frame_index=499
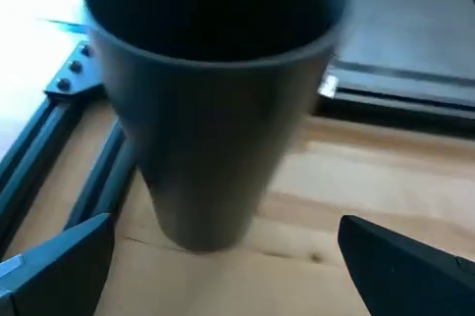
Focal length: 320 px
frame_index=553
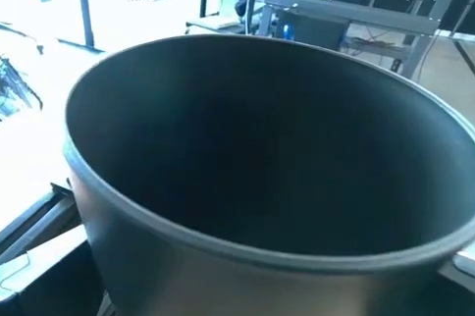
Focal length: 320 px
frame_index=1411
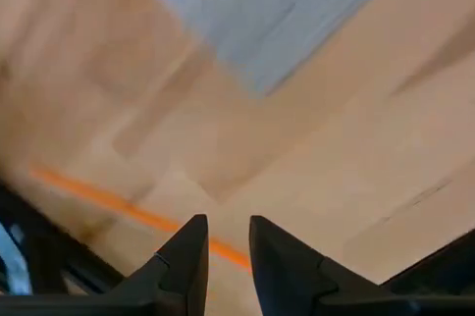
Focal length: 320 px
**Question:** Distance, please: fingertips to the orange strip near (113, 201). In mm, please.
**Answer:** 154

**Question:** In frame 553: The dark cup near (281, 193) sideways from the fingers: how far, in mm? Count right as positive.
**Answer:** 20

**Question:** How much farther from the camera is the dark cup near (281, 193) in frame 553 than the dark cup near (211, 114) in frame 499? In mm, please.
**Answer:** 43

